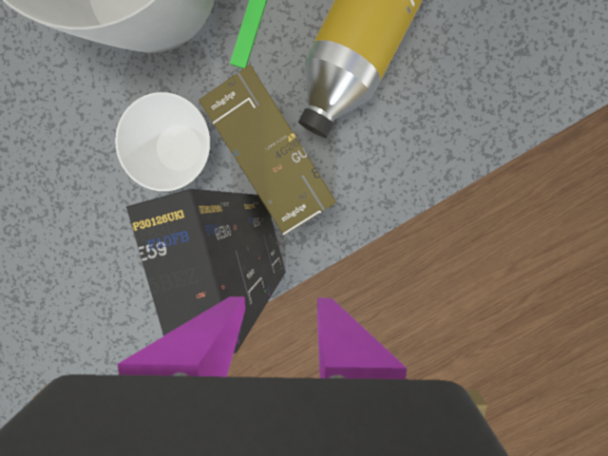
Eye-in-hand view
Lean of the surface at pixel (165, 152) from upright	90 degrees
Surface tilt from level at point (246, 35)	0 degrees
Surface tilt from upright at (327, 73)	54 degrees
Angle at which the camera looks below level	84 degrees
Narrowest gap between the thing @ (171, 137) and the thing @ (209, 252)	4 cm
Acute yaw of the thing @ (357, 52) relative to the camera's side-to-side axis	62 degrees
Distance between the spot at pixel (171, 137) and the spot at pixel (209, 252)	24 cm
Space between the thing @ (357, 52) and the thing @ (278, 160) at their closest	1 cm
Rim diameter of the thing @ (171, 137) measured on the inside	9 cm
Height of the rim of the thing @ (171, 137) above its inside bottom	4 cm
